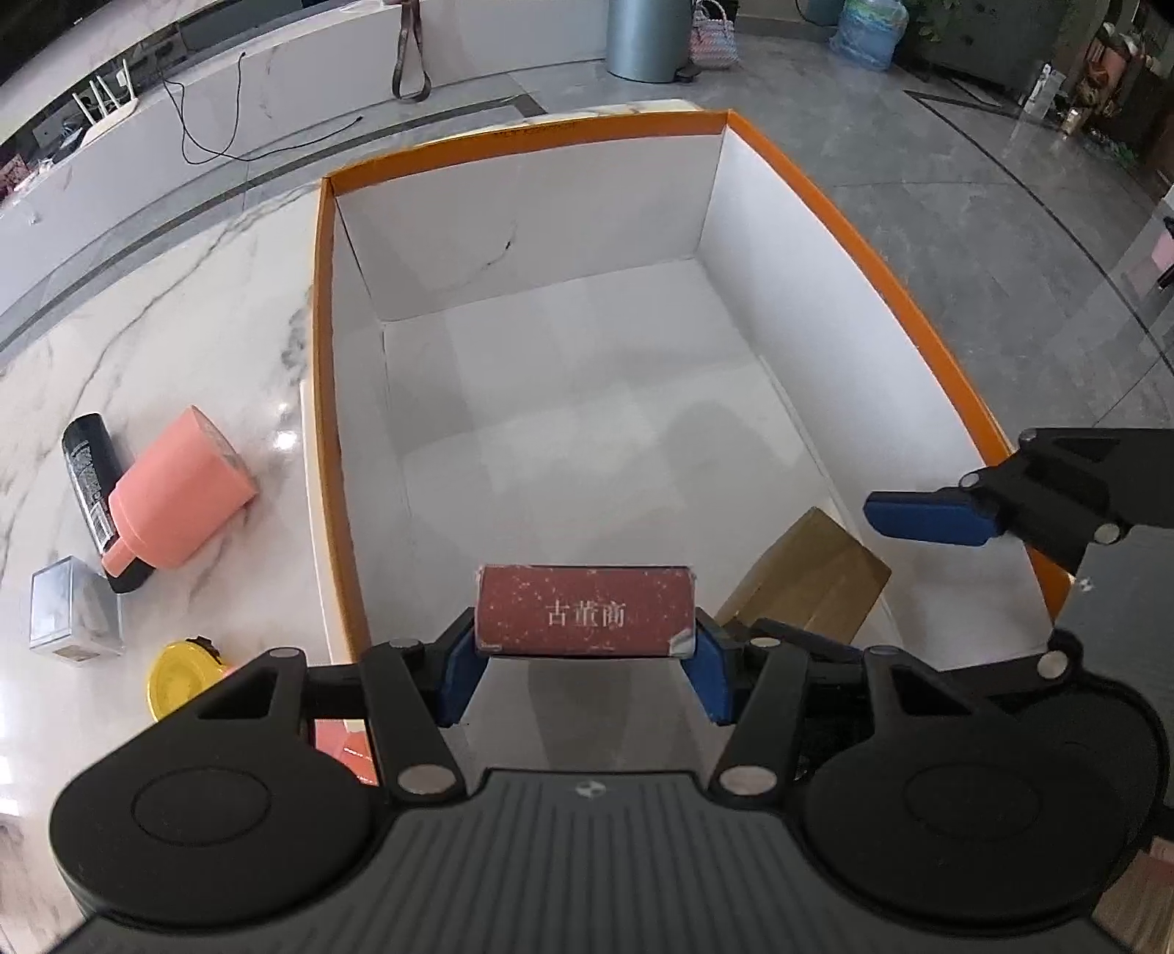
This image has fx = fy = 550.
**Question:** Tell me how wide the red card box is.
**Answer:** Best guess: 2.1 centimetres.

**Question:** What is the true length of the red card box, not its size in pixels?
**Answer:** Around 5.1 centimetres long.

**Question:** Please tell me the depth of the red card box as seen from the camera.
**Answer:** It's about 12.2 centimetres away.

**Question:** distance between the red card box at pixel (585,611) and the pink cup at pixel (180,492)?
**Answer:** The distance is about 21.1 centimetres.

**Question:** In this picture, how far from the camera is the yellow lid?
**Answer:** The depth is 19.2 centimetres.

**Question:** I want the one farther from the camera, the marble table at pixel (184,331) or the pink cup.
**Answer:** The marble table, I'd say.

